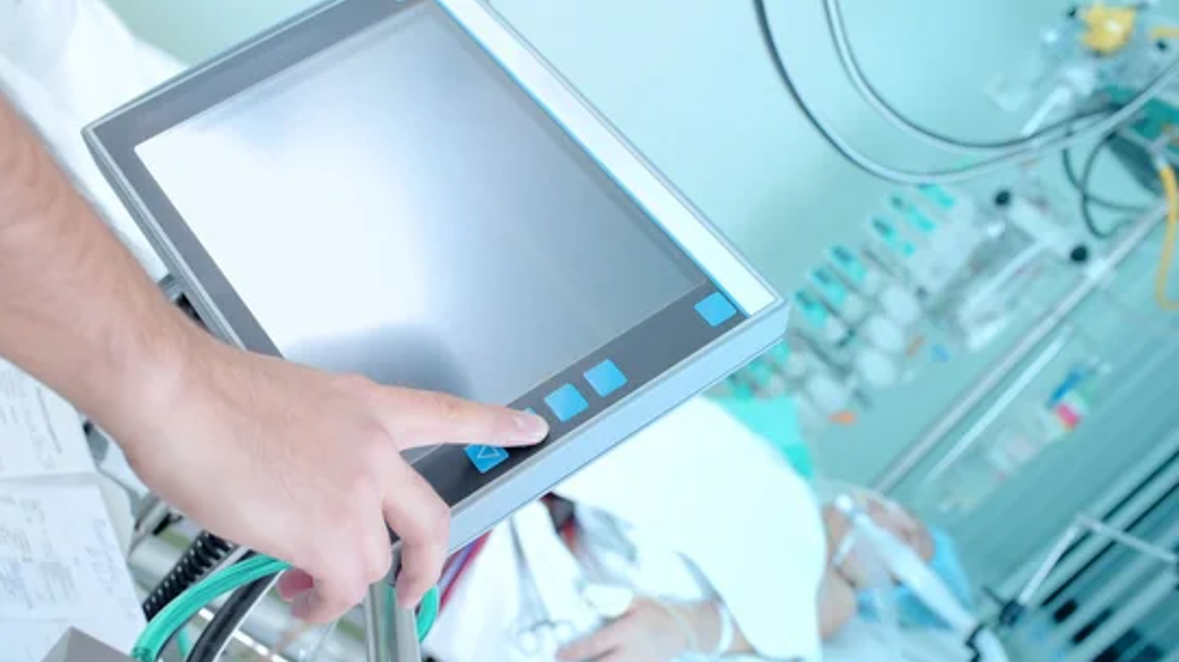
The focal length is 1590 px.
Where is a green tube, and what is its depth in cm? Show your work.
Pixel: (226, 587)
Opposite edges: (150, 621), (422, 639)
Apparent size = √((422 - 150)² + (639 - 621)²) = 273 px
Actual size ≈ 16.7 cm
Distance from the camera = focal length × actual size / apparent size = 1590 × 16.7 / 273 = 97.3 cm
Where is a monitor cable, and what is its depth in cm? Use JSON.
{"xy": [224, 626], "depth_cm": 104.1}
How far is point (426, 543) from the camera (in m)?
0.91
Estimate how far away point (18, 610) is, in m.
1.15
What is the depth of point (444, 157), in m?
1.07
